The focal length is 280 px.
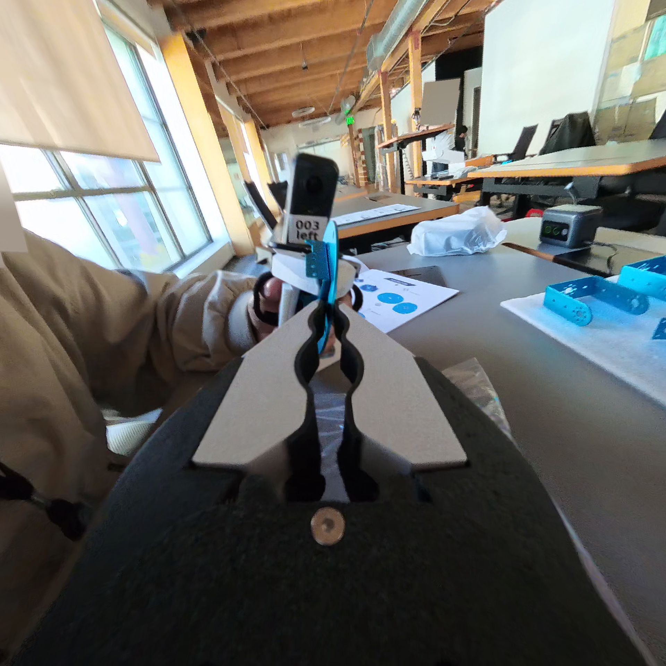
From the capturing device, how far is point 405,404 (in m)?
0.078

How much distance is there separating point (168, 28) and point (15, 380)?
236.03 inches

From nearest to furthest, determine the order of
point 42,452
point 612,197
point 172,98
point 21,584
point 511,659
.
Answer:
point 511,659 < point 21,584 < point 42,452 < point 612,197 < point 172,98

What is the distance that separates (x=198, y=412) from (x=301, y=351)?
0.037m

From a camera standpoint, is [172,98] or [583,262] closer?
[583,262]

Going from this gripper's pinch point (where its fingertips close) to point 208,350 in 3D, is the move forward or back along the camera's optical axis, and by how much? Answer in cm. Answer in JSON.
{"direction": "forward", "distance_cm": 20.8}

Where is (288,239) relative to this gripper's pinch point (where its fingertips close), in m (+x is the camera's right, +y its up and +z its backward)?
(-0.046, 0.083, -0.141)

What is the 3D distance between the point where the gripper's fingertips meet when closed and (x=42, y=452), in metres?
0.279

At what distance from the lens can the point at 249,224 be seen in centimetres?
481.7

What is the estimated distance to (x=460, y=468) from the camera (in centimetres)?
6.3

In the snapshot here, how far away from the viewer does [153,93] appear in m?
3.621

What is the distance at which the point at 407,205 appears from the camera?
4.196ft

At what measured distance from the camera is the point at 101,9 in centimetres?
261.6

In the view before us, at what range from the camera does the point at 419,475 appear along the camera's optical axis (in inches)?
2.43

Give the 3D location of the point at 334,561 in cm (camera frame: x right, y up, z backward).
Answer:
(0.0, -3.7, -4.5)

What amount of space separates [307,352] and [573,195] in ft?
5.794

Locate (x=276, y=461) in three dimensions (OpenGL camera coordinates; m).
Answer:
(-0.013, -0.031, -0.067)

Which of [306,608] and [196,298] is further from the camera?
[196,298]

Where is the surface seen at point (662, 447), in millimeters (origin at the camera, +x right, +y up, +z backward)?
(210, -73, -178)

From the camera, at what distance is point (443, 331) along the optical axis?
34.1 cm

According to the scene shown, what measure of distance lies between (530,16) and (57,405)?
23.589 feet

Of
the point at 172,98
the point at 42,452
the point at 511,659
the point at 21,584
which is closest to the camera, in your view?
the point at 511,659

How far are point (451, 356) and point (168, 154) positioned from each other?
496.7 cm

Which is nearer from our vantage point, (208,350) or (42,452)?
(42,452)

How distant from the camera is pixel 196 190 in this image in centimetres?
427.8

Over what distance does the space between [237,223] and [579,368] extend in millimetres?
4993

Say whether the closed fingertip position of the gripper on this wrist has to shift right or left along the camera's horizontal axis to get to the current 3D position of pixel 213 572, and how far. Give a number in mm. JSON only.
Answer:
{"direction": "left", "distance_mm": 18}
